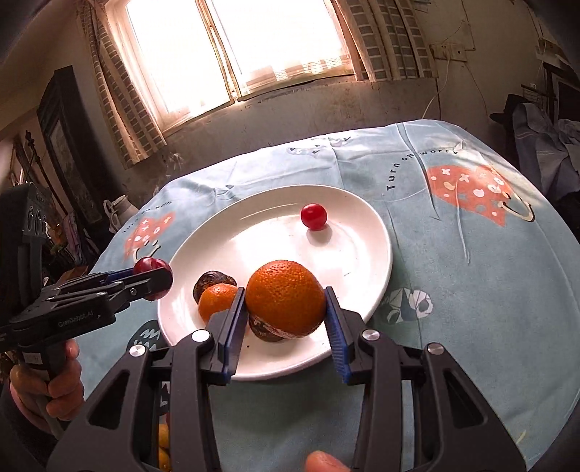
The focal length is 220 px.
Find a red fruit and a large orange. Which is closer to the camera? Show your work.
Red fruit: at (313, 215), depth ≈ 25.2 cm
Large orange: at (285, 295), depth ≈ 10.0 cm
Compare the depths: 10.0 < 25.2
Closer: large orange
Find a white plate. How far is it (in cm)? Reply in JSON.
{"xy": [349, 256], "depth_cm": 21.3}
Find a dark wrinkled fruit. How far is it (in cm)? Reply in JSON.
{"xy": [212, 277], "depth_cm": 21.6}
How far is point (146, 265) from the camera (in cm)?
17.2
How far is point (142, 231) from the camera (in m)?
0.415
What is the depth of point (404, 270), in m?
0.175
